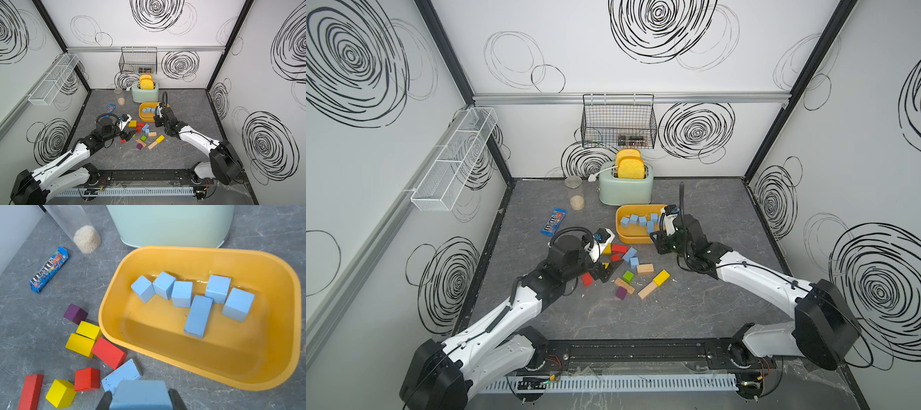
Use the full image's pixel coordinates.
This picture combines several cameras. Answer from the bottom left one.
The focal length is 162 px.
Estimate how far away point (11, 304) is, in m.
0.444
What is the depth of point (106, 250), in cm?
41.3
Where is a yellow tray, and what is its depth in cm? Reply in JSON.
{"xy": [214, 377], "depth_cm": 16.9}
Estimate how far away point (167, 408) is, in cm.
7.4
